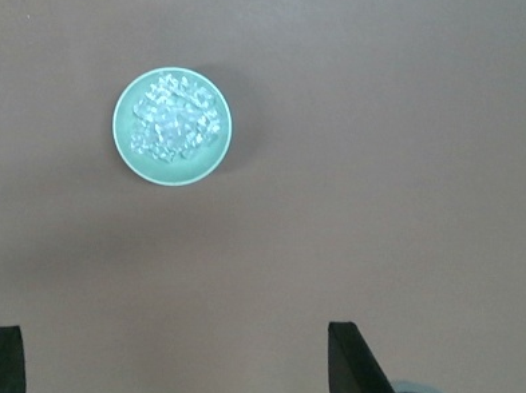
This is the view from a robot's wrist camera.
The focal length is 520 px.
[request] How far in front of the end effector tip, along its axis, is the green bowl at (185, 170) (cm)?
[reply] 44.4 cm
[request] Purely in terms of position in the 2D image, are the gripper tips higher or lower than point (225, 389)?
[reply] higher
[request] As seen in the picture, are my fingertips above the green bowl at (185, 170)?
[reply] no
